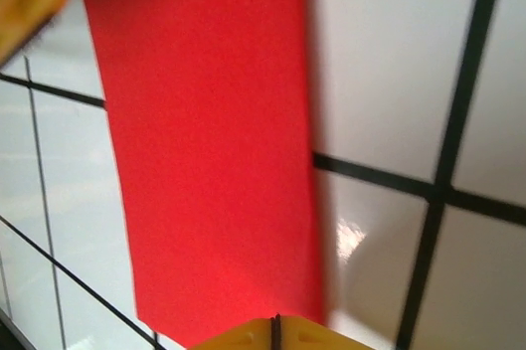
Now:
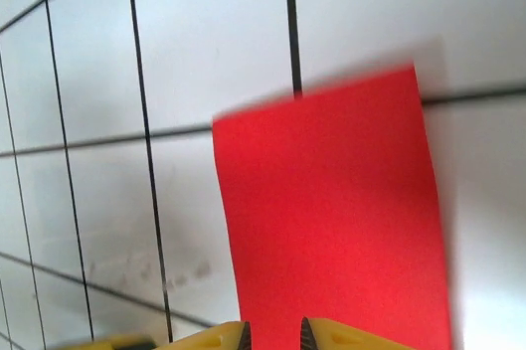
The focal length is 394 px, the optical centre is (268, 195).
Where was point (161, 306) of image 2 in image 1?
[25, 79]
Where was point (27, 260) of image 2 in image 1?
out of view
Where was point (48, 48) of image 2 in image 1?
out of view
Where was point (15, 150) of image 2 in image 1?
out of view
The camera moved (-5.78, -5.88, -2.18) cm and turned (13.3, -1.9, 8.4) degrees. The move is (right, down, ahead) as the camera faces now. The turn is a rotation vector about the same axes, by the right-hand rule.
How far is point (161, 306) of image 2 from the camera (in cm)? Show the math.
In image 1: (25, 79)
Lens distortion: small
Corrected for the turn = (25, 79) rotated by (-13.3, 1.9, -8.4) degrees = (42, 208)
Shift in x = 42 - 161 = -119 px
Pixels from centre = 42 - 268 = -226 px
Depth = (focal length × move right - pixels from centre × move ahead) / shift = (394 × (-5.78) - (-226) × (-2.18)) / (-119) = (-2277.32 - 492.68) / (-119) = -2770 / (-119) = 23.3 cm
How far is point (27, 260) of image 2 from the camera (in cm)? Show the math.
In image 1: out of view, so can't triangulate
Estimated depth ≈ 35.8 cm
